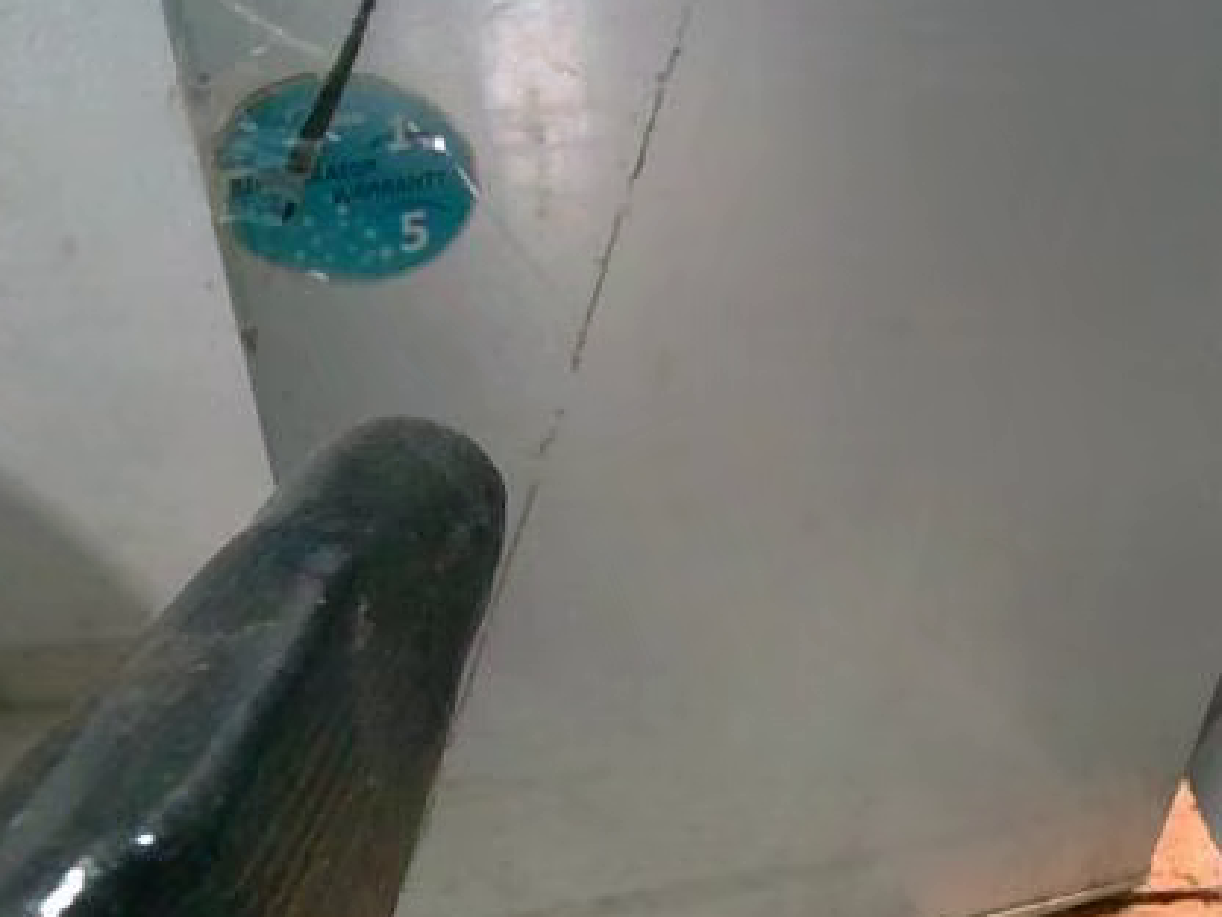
For the round blue sticker, the width is 72 mm.
Along the camera's viewing axis, the round blue sticker is 364 mm out.
